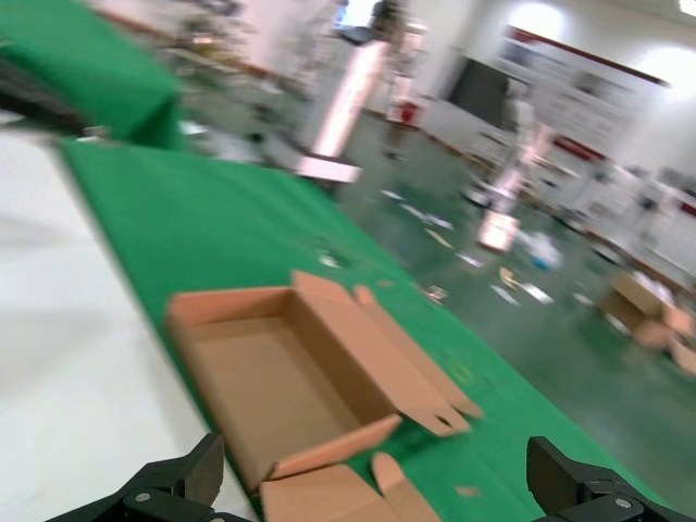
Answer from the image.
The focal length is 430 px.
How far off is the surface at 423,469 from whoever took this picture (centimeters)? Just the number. 50.9
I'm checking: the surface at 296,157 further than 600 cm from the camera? No
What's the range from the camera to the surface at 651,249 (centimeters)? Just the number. 558.9
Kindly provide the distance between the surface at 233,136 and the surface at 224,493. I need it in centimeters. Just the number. 378.6
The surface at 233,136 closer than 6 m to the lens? Yes
